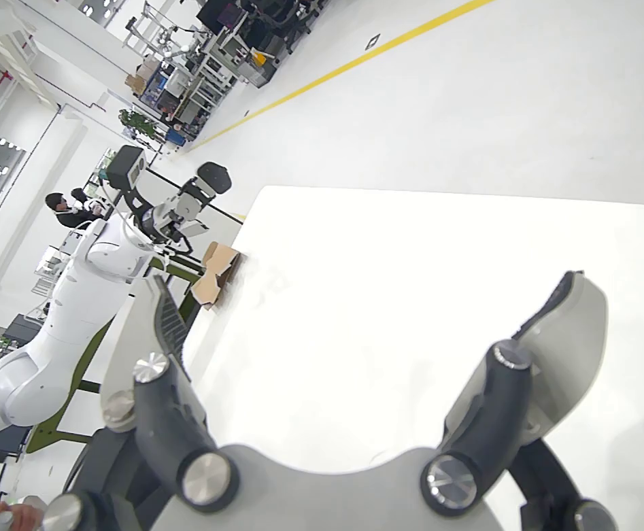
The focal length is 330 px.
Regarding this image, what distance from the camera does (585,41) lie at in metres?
0.987

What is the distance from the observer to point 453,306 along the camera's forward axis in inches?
12.59

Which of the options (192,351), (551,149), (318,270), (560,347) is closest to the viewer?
(560,347)

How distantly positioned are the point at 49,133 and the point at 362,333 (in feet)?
22.792

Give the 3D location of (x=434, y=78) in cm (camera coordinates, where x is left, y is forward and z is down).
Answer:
(-58.6, 158.8, -98.6)

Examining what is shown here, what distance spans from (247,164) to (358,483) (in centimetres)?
358.8

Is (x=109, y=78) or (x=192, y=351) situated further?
(x=109, y=78)

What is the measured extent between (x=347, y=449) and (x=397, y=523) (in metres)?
0.345

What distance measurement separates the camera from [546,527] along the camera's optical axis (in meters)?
0.064

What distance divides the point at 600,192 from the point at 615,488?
0.900 metres

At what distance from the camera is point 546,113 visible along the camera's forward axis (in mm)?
1010

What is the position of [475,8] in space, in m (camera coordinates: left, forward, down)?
(-0.826, 1.575, -1.404)

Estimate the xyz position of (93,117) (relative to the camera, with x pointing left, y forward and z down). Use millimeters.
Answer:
(3904, 5551, -2528)

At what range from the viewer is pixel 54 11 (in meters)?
4.289

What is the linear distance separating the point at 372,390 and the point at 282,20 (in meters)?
4.180

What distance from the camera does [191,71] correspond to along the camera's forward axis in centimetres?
477.5

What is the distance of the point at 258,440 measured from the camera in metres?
0.485

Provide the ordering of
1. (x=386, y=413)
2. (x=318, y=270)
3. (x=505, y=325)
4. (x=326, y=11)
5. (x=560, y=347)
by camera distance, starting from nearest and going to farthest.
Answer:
(x=560, y=347), (x=505, y=325), (x=386, y=413), (x=318, y=270), (x=326, y=11)

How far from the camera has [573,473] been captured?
0.652ft

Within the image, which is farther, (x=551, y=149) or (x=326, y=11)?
(x=326, y=11)

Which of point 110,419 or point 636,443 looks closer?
point 110,419

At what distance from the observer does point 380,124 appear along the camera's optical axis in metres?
1.809

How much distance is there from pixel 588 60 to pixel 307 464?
143.7 cm
